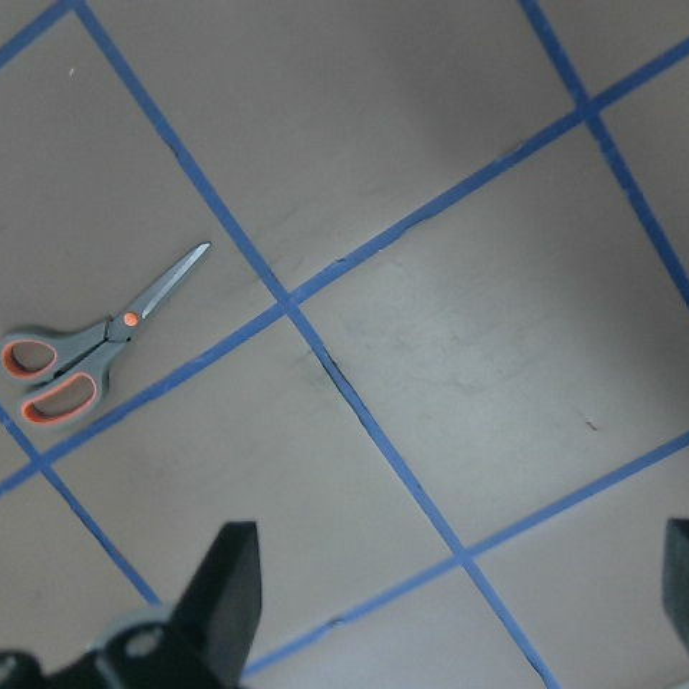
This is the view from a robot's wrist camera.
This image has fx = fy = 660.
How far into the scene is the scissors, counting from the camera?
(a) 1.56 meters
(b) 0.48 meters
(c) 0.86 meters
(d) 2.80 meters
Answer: b
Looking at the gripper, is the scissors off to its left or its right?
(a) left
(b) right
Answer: a
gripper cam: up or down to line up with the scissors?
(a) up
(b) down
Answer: a
